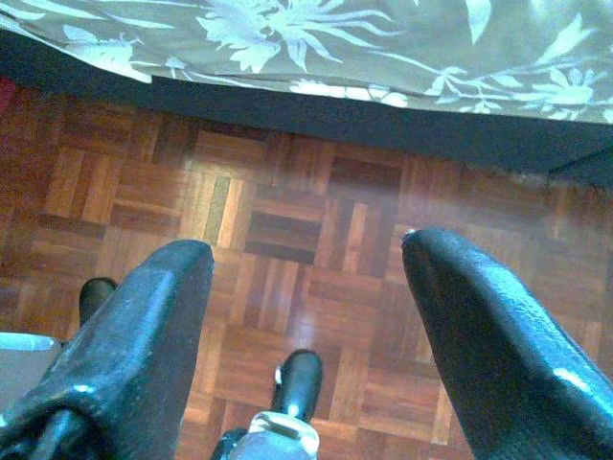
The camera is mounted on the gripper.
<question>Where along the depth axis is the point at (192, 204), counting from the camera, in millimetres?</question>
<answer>710 millimetres</answer>
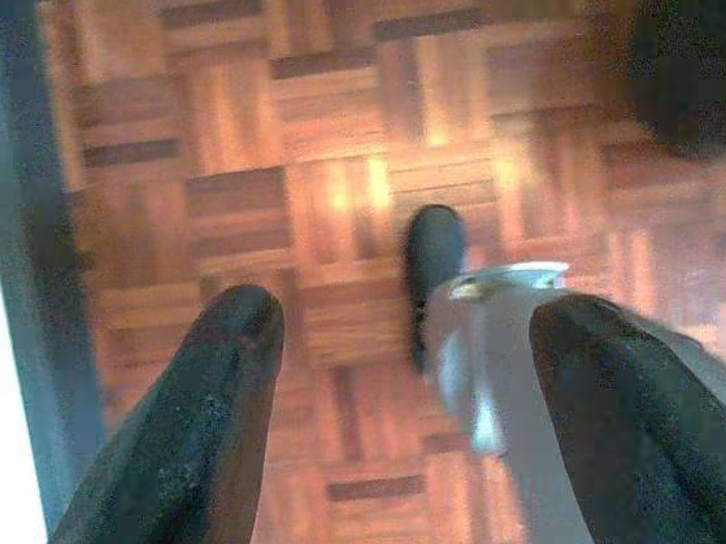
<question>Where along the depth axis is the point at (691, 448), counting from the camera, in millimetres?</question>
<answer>59 millimetres</answer>
